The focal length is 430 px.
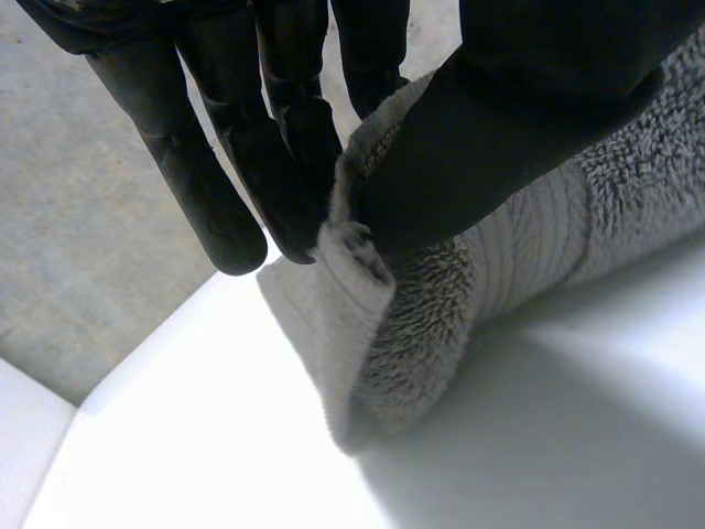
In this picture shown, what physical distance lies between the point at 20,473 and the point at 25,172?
0.365m

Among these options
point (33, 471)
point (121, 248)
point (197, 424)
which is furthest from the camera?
point (121, 248)

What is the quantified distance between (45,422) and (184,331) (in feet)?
0.727

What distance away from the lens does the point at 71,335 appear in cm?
61.6

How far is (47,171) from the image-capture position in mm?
566

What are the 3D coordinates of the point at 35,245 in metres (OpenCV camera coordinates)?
(-0.429, -0.031, 0.578)

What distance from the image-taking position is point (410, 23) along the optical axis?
27.33 inches

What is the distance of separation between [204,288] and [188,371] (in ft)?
0.835

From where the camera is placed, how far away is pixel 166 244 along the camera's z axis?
0.635 meters

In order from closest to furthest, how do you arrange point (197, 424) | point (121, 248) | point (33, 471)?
1. point (197, 424)
2. point (33, 471)
3. point (121, 248)

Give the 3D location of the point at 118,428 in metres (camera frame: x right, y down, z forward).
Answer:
(-0.234, 0.159, 0.427)

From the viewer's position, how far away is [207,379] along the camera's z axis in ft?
1.180

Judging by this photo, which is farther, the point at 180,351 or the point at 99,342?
the point at 99,342

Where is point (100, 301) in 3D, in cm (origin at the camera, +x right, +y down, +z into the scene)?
(-36.5, 4.8, 62.0)

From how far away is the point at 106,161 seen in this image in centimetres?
58.7

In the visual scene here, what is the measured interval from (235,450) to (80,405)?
51.3 cm

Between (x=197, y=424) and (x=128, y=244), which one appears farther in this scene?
(x=128, y=244)

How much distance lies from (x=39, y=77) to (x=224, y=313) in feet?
1.294

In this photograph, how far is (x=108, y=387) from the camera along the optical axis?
584 millimetres

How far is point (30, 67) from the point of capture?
537 mm

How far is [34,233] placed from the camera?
1.888 ft

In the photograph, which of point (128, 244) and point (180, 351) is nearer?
point (180, 351)

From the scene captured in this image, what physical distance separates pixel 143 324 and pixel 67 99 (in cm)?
32.2
